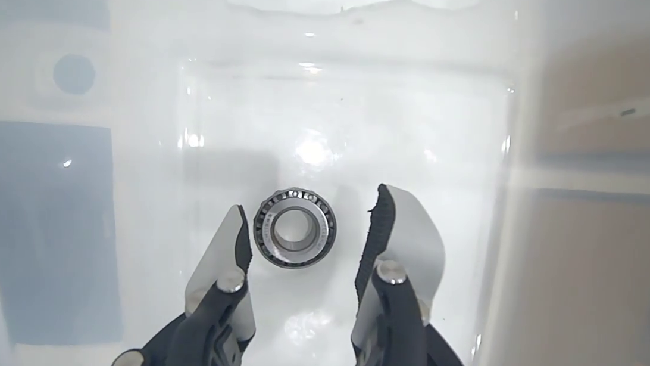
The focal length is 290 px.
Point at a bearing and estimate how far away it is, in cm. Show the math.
Pixel: (295, 229)
Edges: (295, 188), (295, 268)
Span in pixels = 268 - 188 = 80 px
Actual span ≈ 3.7 cm
Distance = focal length * actual span / span in pixels = 290 * 3.7 / 80 = 13.4 cm
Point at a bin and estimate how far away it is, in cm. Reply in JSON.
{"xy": [586, 203], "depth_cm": 10.7}
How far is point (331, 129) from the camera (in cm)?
13.8
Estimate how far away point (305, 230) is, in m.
0.138
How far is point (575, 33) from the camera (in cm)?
11.1
